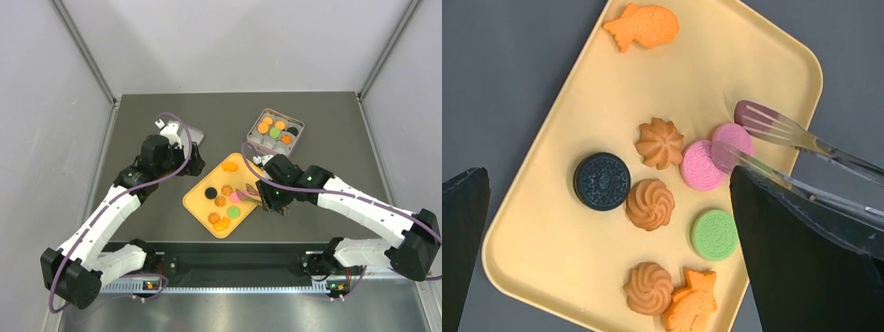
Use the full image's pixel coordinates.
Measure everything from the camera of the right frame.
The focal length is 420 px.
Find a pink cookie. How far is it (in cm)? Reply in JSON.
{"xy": [731, 139], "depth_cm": 36.6}
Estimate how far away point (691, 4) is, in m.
0.374
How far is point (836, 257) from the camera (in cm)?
7.8
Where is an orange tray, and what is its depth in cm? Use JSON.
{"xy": [718, 38], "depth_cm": 38.0}
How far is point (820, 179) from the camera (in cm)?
40.5
